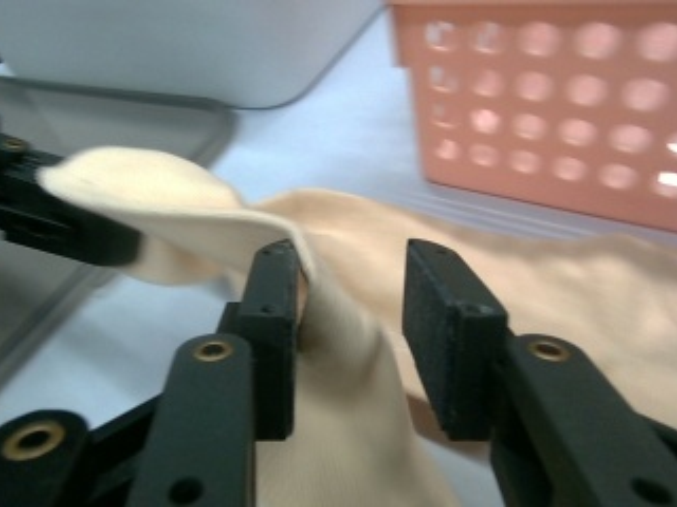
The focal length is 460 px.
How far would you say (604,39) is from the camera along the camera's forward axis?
130mm

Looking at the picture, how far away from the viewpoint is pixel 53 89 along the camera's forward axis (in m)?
0.352

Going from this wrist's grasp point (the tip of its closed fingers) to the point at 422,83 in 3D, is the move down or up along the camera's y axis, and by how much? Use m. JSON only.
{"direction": "up", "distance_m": 0.071}

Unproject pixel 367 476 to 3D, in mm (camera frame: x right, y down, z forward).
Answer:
(6, 52, 106)

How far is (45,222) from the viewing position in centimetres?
13.1

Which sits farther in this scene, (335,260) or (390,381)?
(335,260)

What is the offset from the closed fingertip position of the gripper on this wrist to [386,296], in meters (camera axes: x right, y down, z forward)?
(0.014, 0.007, 0.052)

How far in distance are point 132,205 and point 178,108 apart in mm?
204

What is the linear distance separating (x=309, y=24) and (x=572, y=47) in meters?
0.164

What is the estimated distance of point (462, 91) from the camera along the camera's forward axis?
0.537ft

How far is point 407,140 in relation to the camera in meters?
0.232

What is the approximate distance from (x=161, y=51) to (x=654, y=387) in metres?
0.287

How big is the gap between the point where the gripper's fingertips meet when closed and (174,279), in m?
0.072

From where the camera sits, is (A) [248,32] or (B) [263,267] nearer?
(B) [263,267]

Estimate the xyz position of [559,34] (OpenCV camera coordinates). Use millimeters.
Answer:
(63, -63, 134)

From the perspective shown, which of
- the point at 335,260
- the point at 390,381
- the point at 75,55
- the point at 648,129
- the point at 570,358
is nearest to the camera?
the point at 570,358

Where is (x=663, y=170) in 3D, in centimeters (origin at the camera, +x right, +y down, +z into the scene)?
(10.3, -2.7, 15.1)

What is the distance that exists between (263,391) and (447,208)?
141 mm

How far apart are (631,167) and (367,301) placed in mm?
98

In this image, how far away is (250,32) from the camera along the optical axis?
0.237 m

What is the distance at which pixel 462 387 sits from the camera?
0.077 meters

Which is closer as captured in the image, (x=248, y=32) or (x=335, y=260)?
(x=335, y=260)

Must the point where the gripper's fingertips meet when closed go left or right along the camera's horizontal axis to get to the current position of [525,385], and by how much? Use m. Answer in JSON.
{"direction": "right", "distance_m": 0.023}

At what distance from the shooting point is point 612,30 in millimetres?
127

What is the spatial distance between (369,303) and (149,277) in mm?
77

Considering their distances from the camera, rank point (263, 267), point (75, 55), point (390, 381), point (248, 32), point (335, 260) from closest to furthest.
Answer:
1. point (263, 267)
2. point (390, 381)
3. point (335, 260)
4. point (248, 32)
5. point (75, 55)

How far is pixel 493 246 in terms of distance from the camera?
17.8cm
